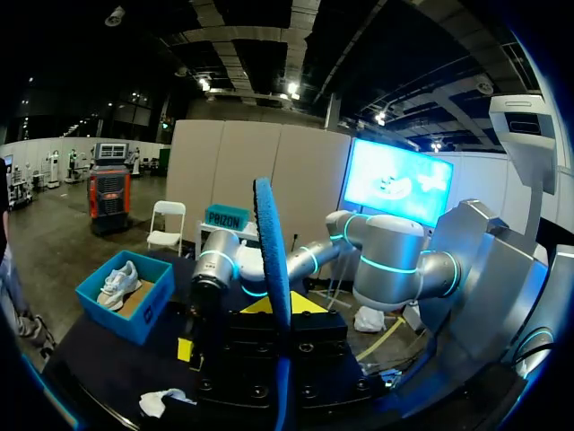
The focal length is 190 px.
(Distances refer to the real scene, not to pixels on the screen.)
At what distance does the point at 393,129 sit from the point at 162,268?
6836mm

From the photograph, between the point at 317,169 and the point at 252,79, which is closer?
the point at 317,169

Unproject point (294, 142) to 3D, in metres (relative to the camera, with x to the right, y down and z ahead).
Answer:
(0.105, -0.888, 2.044)

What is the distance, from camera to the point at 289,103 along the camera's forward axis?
5.952 metres

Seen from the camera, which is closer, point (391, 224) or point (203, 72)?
point (391, 224)

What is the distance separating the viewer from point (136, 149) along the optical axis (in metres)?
4.696

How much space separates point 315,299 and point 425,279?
77.80 inches

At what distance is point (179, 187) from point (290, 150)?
1.590m

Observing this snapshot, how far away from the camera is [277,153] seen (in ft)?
6.934

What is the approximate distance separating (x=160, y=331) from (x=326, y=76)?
5.886 meters

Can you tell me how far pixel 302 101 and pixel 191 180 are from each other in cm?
544.4

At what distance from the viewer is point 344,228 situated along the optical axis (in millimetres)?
489

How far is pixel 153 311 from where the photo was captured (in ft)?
1.677

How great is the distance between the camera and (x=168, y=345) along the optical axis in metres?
0.447

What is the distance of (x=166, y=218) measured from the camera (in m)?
2.484

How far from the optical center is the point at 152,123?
4.905 meters

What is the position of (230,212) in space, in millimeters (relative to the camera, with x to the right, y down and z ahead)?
(-538, -75, 1820)

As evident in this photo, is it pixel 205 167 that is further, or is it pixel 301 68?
pixel 301 68

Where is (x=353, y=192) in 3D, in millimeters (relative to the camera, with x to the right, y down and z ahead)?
(697, -279, 1835)

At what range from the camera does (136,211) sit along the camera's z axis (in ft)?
10.998

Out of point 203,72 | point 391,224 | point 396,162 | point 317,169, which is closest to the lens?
point 391,224

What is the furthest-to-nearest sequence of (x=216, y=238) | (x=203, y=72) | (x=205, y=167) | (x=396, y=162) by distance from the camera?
(x=203, y=72) > (x=205, y=167) > (x=396, y=162) > (x=216, y=238)

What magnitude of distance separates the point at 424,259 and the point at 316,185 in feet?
6.046
